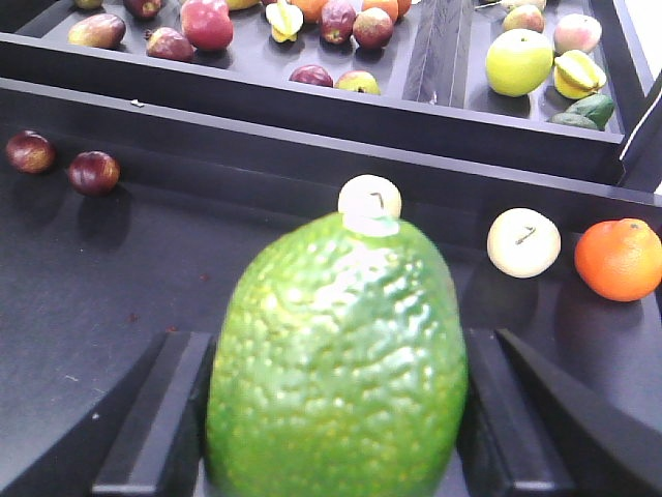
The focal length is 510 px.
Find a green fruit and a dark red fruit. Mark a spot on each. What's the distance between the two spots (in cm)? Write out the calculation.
Green fruit: at (338, 390), depth ≈ 9.2 cm
Dark red fruit: at (31, 152), depth ≈ 70.5 cm
Difference in the image plane ≈ 43.3 cm
Depth difference = 70.5 − 9.2 = 61.3 cm
Distance = √(difference in the image plane² + depth difference²) = √(43.3² + 61.3²) = 75.1 cm
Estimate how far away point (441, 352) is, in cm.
9.8
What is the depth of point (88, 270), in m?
0.63
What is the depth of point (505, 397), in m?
0.09
